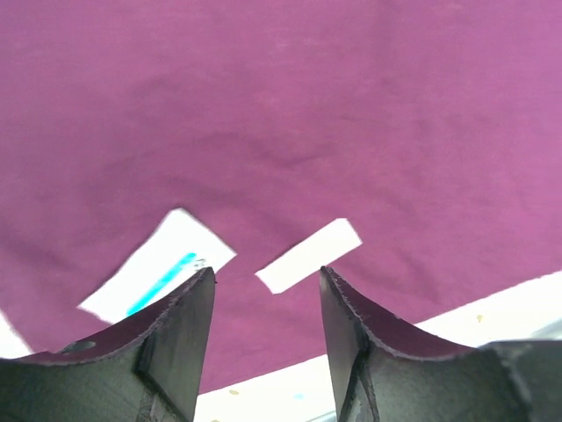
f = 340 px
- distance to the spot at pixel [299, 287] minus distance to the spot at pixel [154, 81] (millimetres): 67
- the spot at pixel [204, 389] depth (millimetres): 277
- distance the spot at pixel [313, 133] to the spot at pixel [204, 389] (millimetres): 220
